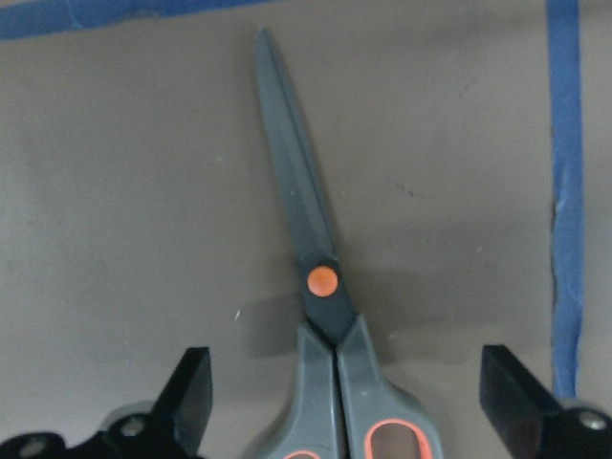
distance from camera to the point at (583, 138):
14.3 cm
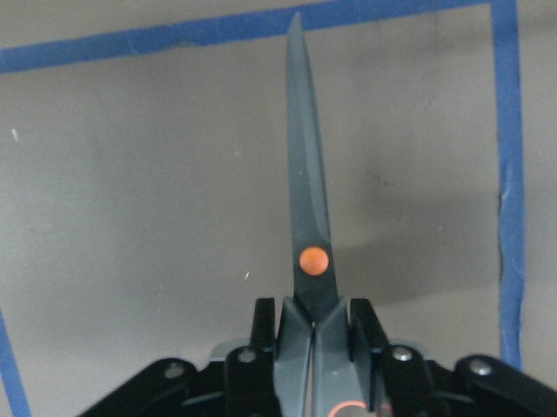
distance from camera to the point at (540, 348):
18.0 cm
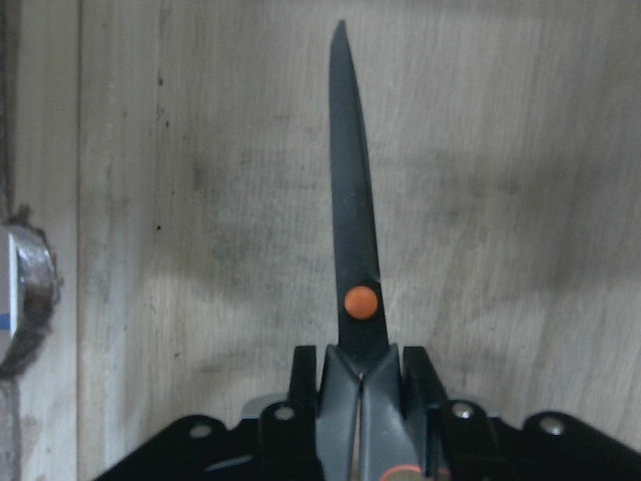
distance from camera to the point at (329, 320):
18.1 cm
